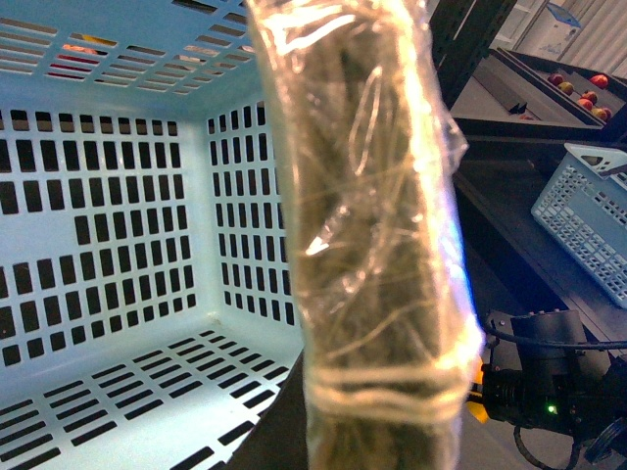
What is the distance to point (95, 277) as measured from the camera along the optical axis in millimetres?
310

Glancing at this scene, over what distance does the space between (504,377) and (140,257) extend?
349 millimetres

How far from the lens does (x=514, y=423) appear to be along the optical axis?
36.6 centimetres

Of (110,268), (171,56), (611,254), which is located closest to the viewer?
(171,56)

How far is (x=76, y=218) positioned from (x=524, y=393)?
40.5cm

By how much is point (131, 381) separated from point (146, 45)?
0.755 ft

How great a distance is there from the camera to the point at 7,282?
10.53 inches

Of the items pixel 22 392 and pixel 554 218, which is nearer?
pixel 22 392

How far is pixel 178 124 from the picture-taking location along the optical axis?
33.3 centimetres

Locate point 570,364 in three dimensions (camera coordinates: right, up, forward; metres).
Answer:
(0.225, -0.109, 0.338)

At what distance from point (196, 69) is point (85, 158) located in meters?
0.11

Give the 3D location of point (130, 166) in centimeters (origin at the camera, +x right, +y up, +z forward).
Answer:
(-14.9, 6.0, 31.7)

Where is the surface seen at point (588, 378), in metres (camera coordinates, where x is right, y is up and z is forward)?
(0.233, -0.117, 0.328)

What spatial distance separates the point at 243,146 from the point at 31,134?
146mm

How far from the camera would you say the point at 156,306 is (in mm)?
346

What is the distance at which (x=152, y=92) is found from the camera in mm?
287

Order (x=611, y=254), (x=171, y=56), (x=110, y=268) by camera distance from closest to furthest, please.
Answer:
(x=171, y=56)
(x=110, y=268)
(x=611, y=254)

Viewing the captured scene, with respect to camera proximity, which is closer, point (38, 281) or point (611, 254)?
point (38, 281)

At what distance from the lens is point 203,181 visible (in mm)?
351

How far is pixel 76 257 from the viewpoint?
0.977 ft

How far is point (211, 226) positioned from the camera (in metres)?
0.36

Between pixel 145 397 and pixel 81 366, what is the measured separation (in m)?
0.07

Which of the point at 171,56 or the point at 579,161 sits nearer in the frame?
the point at 171,56
